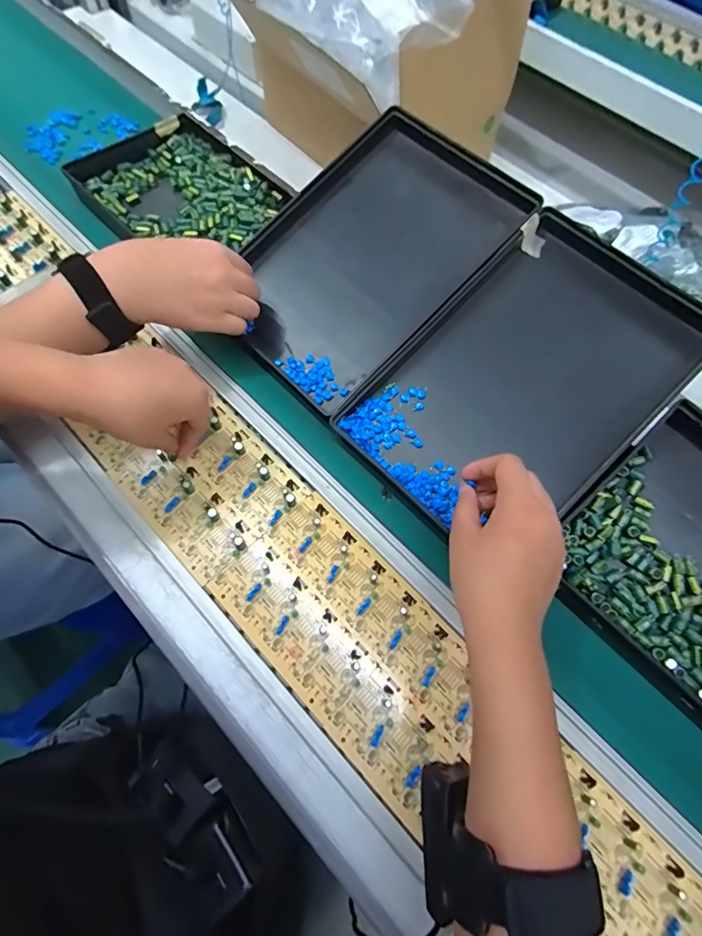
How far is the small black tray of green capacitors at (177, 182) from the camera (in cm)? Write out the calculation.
Edges: (127, 137), (241, 250)
Physical span ≈ 18.1 cm
Span in the image = √((241 - 127)² + (250 - 137)²) = 161 px
Focal length ≈ 470 px
Distance = focal length · physical span / span in the image = 470 · 18.1 / 161 = 52.8 cm
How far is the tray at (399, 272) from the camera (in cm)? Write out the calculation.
Edges: (262, 359), (468, 152)
Physical span ≈ 28.6 cm
Span in the image = √((468 - 262)² + (359 - 152)²) = 292 px
Distance = focal length · physical span / span in the image = 470 · 28.6 / 292 = 46.0 cm
